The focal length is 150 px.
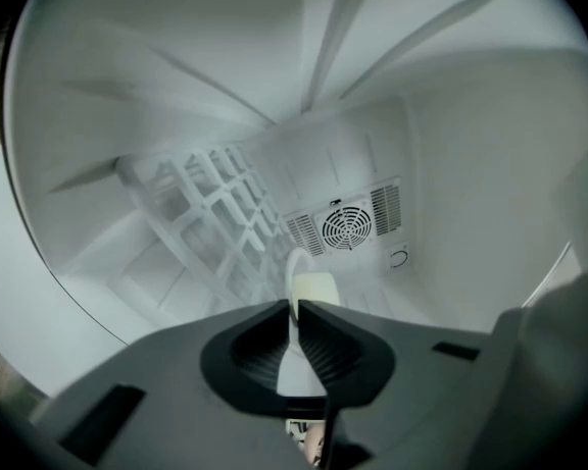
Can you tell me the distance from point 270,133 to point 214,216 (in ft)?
0.45

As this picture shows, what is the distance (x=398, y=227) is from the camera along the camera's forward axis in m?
0.24

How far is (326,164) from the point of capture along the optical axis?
0.625ft

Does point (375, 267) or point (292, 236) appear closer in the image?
point (292, 236)

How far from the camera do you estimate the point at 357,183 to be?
20.3 centimetres

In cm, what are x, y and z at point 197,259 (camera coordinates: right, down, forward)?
(-4.4, 1.2, 6.3)

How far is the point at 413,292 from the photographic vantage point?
261 millimetres

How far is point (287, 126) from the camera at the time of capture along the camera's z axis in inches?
6.29

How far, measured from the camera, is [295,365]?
0.818 feet

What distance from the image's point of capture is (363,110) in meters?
0.15

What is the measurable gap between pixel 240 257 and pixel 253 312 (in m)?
0.04

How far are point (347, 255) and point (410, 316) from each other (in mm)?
172

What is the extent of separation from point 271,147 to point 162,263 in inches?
8.49

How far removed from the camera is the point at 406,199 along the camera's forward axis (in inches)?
8.32

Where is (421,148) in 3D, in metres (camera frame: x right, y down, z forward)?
(0.171, -0.114, 0.153)

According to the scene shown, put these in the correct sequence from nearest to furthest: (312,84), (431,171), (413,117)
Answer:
(312,84), (413,117), (431,171)

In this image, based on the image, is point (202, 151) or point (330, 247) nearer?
point (202, 151)

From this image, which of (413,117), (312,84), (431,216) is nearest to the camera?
(312,84)

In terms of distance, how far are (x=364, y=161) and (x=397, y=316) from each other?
0.923 feet

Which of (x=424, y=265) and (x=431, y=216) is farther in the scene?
(x=424, y=265)

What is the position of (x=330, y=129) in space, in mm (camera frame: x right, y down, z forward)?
(45, -130, 164)

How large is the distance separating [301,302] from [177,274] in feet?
0.64

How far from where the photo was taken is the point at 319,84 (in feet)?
0.21
